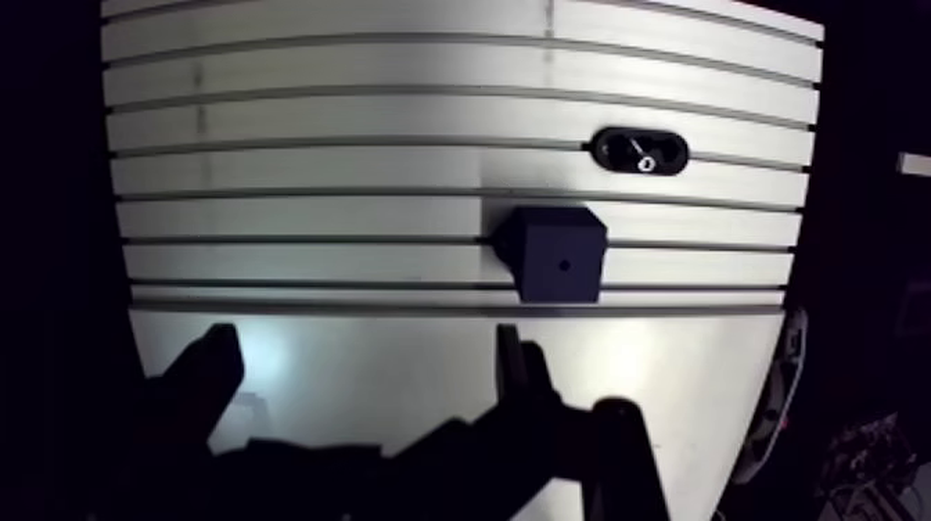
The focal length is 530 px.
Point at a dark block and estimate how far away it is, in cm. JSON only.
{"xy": [550, 237], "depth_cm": 46.3}
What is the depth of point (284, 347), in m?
0.56
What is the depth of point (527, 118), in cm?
49.0
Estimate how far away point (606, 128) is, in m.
0.49
